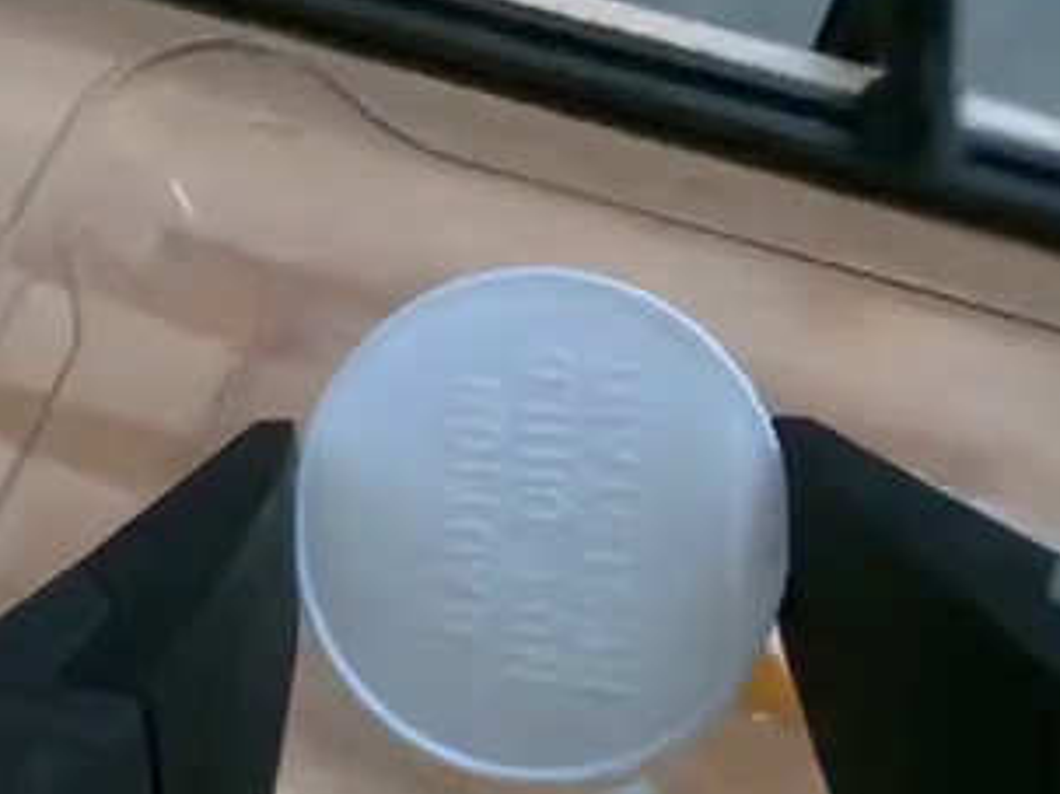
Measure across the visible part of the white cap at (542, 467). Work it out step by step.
Physical size ~ 4.4 cm
Endpoints: (542, 267), (542, 785)
Apparent size = 785 - 267 = 518 px
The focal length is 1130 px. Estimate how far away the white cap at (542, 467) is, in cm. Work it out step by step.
Distance from the camera = focal length * physical size / apparent size = 1130 * 4.4 / 518 = 9.6 cm
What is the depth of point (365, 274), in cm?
30.7
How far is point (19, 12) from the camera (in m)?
0.349
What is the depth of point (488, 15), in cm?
33.1
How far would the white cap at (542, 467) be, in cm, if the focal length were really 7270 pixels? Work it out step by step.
Distance from the camera = focal length * physical size / apparent size = 7270 * 4.4 / 518 = 61.8 cm
